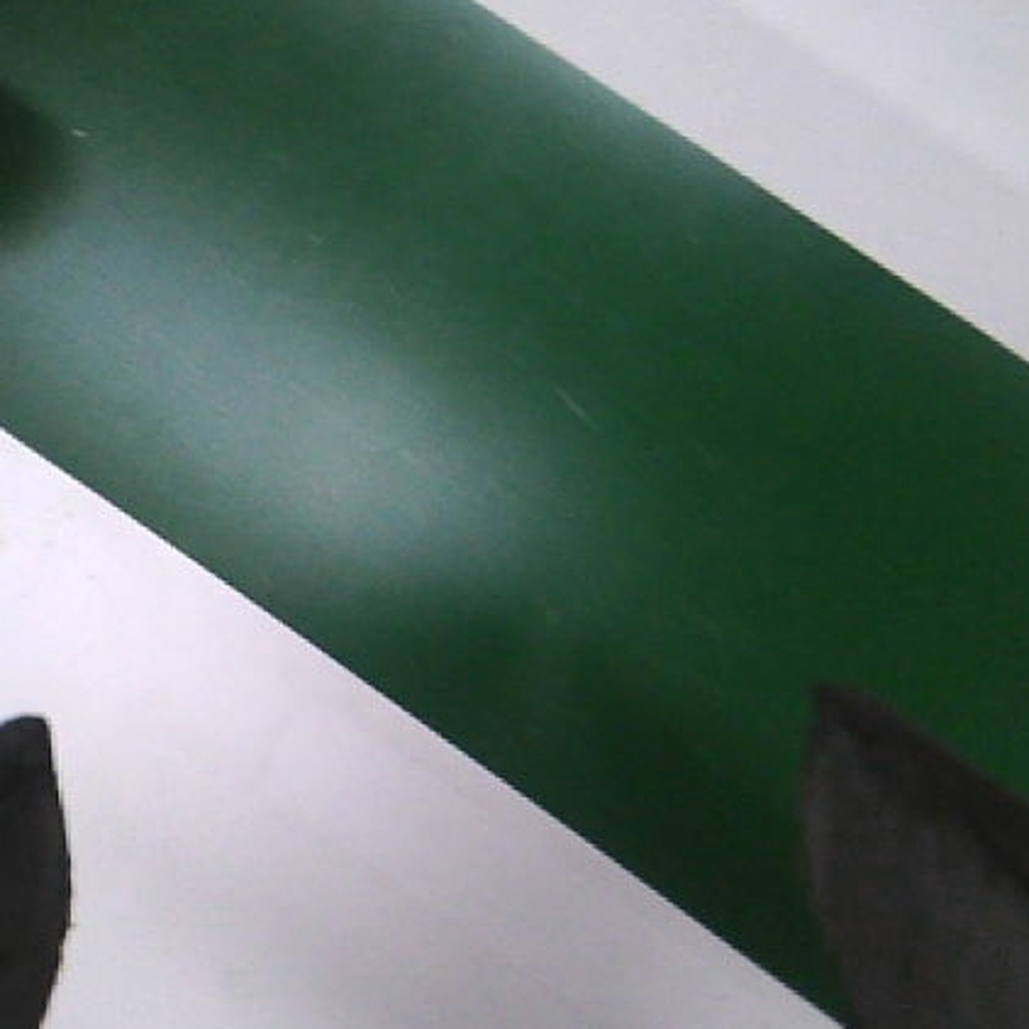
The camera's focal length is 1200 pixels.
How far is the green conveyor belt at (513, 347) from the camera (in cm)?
28.2
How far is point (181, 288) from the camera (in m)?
0.282
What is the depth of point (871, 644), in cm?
27.4
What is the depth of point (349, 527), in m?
0.276
